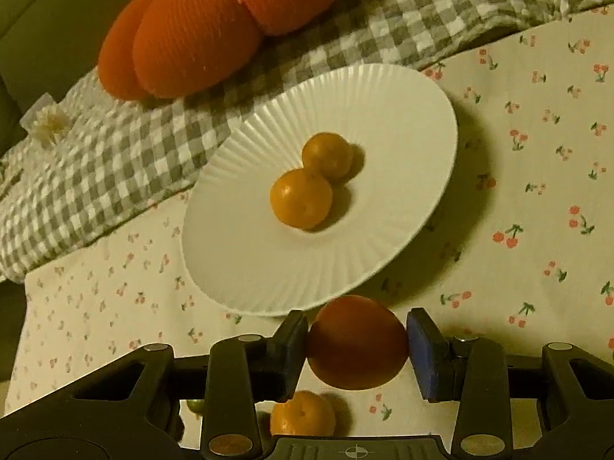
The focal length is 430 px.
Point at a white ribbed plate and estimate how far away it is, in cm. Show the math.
Location: (253, 263)
Endpoints: (203, 291), (437, 85)
Apparent span = √((437 - 203)² + (291 - 85)²) = 312 px
Actual span ≈ 20.5 cm
Depth = focal length · actual span / apparent span = 430 · 20.5 / 312 = 28.3 cm
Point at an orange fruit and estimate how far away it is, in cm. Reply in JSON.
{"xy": [307, 414], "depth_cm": 20.1}
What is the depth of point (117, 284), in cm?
37.9
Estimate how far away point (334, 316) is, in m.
0.133
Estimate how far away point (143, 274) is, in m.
0.365
